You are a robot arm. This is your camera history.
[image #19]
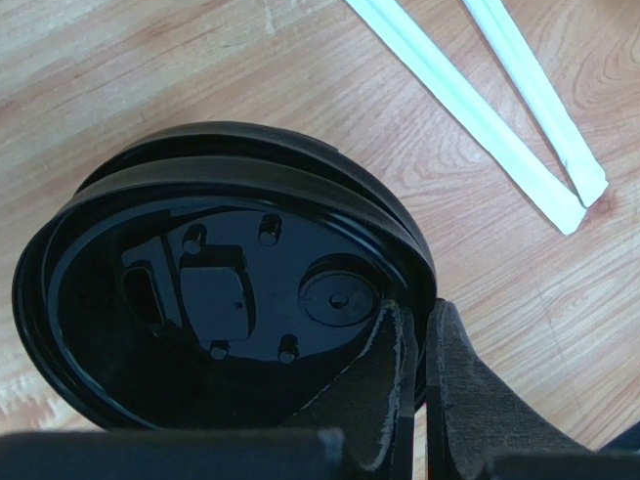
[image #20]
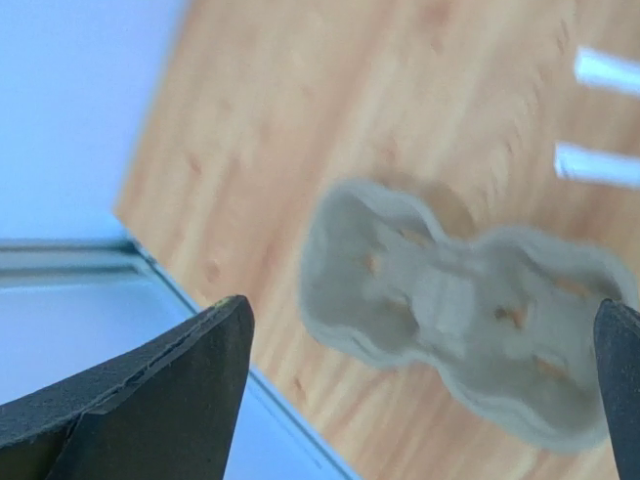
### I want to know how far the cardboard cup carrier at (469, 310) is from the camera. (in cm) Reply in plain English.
Maybe 33.4 cm.

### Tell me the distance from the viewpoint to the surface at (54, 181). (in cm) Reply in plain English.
58.9 cm or so.

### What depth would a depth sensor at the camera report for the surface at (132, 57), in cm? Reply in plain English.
Maybe 56.5 cm.

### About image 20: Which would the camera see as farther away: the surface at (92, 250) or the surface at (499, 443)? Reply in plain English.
The surface at (92, 250) is farther.

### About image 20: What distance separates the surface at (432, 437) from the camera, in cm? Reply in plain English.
It's about 39.4 cm away.

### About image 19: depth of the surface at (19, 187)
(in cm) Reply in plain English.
Estimated at 21.1 cm.

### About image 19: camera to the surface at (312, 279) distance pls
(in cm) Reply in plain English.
That's 14.6 cm.

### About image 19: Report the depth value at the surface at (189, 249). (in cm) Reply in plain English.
14.9 cm, roughly.

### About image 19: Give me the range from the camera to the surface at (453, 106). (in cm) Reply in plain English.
Looks like 22.7 cm.

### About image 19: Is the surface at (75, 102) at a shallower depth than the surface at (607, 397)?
Yes

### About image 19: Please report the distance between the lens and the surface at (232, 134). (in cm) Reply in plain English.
14.2 cm from the camera.

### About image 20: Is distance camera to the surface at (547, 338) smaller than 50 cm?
Yes

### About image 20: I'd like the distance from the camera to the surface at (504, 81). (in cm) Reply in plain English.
Approximately 36.2 cm.

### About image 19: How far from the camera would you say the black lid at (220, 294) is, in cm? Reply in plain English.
It's roughly 15.5 cm from the lens.

